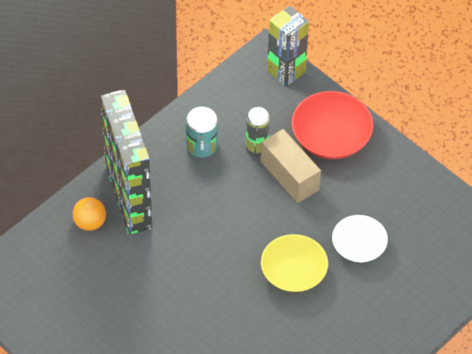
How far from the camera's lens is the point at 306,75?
459.0 centimetres

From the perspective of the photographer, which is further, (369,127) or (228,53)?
(228,53)

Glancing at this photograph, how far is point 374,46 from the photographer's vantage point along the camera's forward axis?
5.586 metres

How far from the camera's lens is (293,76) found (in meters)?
4.560

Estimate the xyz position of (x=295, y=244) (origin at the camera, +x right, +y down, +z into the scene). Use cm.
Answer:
(13.6, 15.5, 428.7)

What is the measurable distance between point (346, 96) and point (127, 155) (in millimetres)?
653

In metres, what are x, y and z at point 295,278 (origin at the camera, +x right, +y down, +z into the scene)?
(0.135, 0.231, 4.255)

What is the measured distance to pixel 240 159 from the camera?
4.445 meters

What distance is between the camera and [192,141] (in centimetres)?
439.8

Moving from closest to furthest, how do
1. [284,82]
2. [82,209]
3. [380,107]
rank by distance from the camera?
1. [82,209]
2. [284,82]
3. [380,107]

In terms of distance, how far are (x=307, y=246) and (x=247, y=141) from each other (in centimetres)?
31.2

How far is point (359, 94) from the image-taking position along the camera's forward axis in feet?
17.991

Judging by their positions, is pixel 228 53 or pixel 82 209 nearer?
pixel 82 209

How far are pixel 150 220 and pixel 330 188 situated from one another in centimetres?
43.7

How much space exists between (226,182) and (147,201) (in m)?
0.250

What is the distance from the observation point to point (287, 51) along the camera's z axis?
4458mm

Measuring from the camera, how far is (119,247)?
4300 mm
